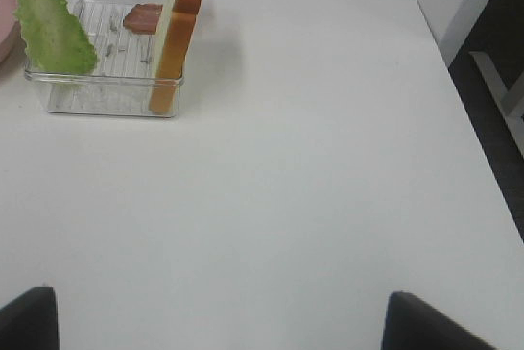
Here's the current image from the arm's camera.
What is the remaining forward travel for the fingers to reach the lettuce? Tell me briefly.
Something like 15.2 inches.
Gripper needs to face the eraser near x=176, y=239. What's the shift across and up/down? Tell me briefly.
I can't spot any eraser.
